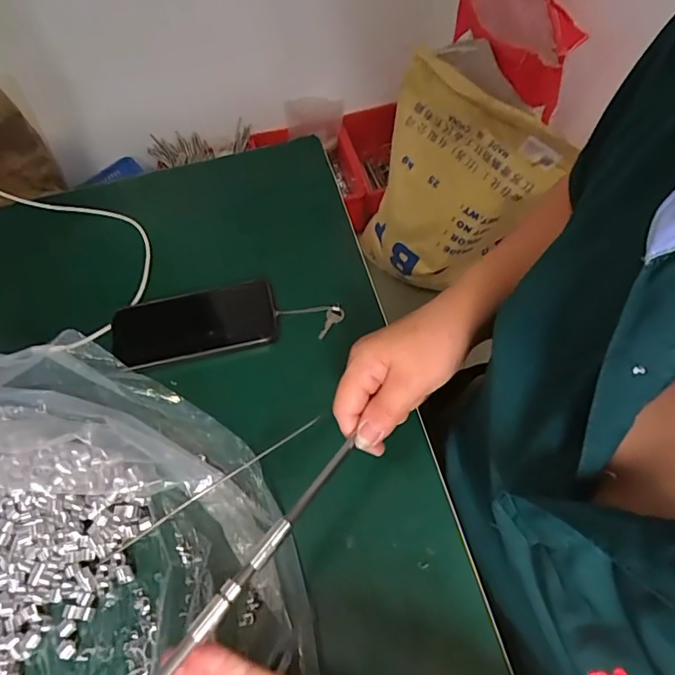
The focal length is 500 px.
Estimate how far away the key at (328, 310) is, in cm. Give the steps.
Opposite edges: (277, 316), (343, 308)
Actual size ≈ 6.5 cm
Size in the image = √((343 − 277)² + (316 − 308)²) = 66 px
Distance from the camera = focal length × actual size / size in the image = 500 × 6.5 / 66 = 49.2 cm
